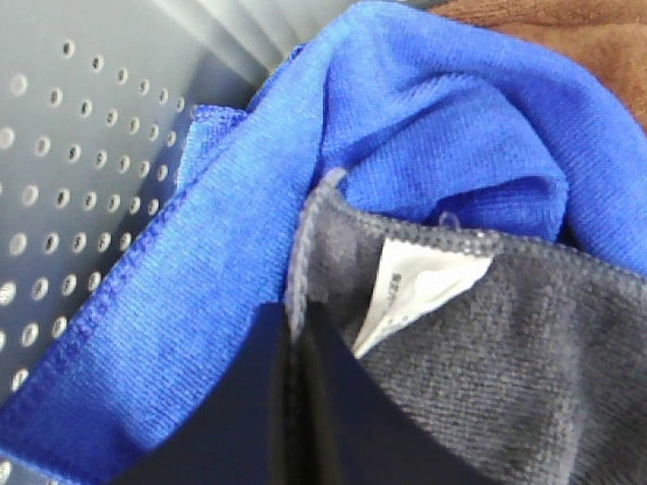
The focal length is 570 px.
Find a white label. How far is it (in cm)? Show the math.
Pixel: (414, 290)
Edge pixels: (383, 243), (428, 312)
Size in the image = √((428 − 383)² + (312 − 243)²) = 82 px
Actual size ≈ 1.8 cm
Distance from the camera = focal length × actual size ÷ size in the image = 570 × 1.8 ÷ 82 = 12.5 cm
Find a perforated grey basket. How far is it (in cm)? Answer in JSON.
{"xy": [36, 173], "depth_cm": 11.4}
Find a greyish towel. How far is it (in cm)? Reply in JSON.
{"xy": [501, 360], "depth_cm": 12.4}
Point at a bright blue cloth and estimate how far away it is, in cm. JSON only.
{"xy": [385, 138], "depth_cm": 14.5}
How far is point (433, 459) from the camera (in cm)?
6.6
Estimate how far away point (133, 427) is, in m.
0.13
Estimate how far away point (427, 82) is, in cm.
14.6
